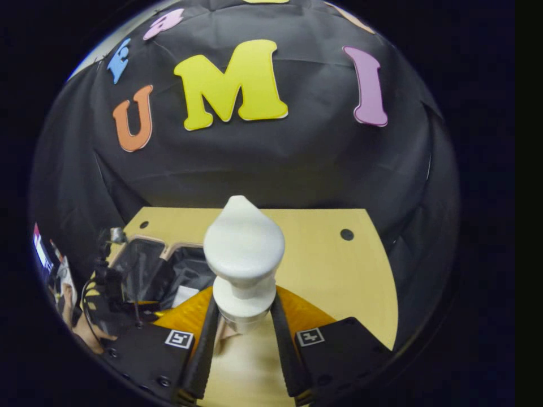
[request] The pump bottle at (243,254) — depth in cm?
[reply] 7.3 centimeters
[request] The table at (334,271) — depth in cm?
[reply] 45.4 centimeters
[request] Point (187,165) — depth in cm?
[reply] 66.5 centimeters
[request] Point (227,194) — depth in cm?
[reply] 74.1 centimeters
[request] Point (354,99) — depth in cm?
[reply] 44.5 centimeters
